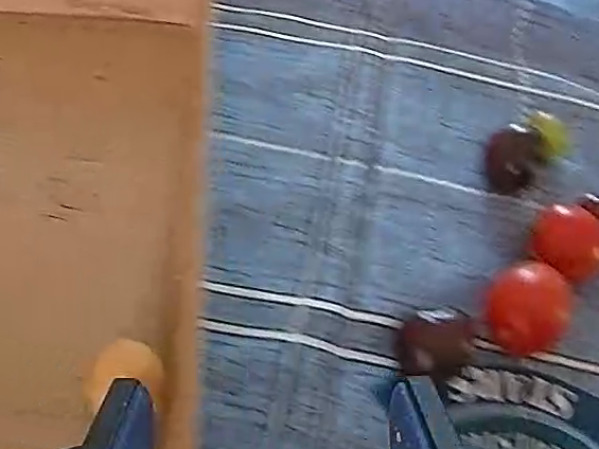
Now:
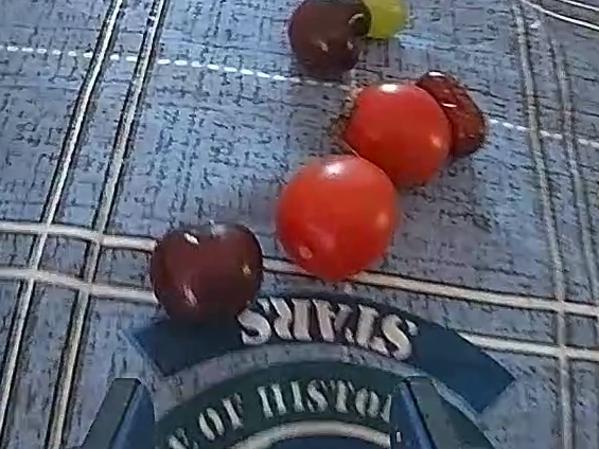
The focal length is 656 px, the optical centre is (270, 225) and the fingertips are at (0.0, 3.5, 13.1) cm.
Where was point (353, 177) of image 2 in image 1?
[542, 280]
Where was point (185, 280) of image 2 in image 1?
[421, 351]
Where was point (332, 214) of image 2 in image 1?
[526, 308]
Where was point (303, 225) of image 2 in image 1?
[505, 314]
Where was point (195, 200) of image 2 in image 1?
[419, 287]
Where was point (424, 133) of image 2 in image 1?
[589, 247]
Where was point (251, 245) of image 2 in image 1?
[470, 327]
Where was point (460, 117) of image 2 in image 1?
out of view
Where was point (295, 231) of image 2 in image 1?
[499, 319]
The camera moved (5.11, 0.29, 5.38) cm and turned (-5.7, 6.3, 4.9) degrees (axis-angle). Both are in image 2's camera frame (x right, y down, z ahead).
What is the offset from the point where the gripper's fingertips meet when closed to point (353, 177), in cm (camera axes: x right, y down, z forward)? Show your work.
Same point in image 1: (542, 280)
Lens distortion: too large to triangulate
Estimated depth: about 17.2 cm
Right of the camera = (x - centre x) * depth / focal length = (353 - 270) * 17.2 / 656 = 2.2 cm
Down from the camera = (y - centre y) * depth / focal length = (177 - 225) * 17.2 / 656 = -1.3 cm
From the fingertips = (right, down, depth) - fingertips = (2.2, -1.3, 17.2) - (0.0, 3.5, 13.1) = (2.2, -4.8, 4.1) cm
Between the fingers? no
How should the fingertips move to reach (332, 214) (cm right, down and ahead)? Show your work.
Same point in image 1: (526, 308)
Lens distortion: too large to triangulate
Estimated depth: about 16.9 cm
Right of the camera = (x - centre x) * depth / focal length = (332 - 270) * 16.9 / 656 = 1.6 cm
Down from the camera = (y - centre y) * depth / focal length = (214 - 225) * 16.9 / 656 = -0.3 cm
From the fingertips = (right, down, depth) - fingertips = (1.6, -0.3, 16.9) - (0.0, 3.5, 13.1) = (1.6, -3.8, 3.8) cm
Between the fingers? no
